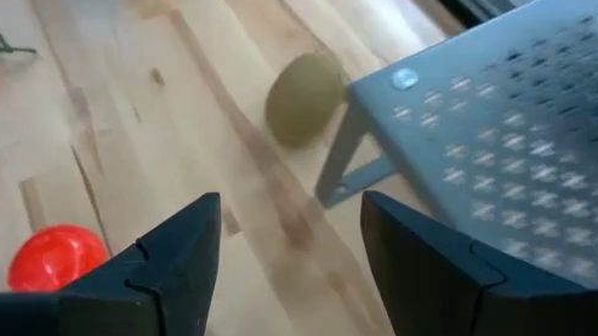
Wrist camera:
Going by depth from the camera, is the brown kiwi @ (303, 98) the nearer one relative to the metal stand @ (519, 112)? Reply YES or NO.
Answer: NO.
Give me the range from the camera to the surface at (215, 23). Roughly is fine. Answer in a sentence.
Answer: Along the camera's viewing axis, the surface at (215, 23) is 36 centimeters out.
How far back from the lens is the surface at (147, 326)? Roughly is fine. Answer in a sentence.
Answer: The range from the camera to the surface at (147, 326) is 6 centimeters.
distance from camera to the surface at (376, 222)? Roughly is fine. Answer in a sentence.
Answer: The distance from the camera to the surface at (376, 222) is 10 centimeters.
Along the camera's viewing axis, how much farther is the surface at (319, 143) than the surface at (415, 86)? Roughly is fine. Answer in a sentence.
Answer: From the viewpoint, the surface at (319, 143) is farther than the surface at (415, 86) by approximately 14 centimeters.
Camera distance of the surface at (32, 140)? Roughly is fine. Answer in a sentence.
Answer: From the lens, the surface at (32, 140) is about 29 centimeters away.
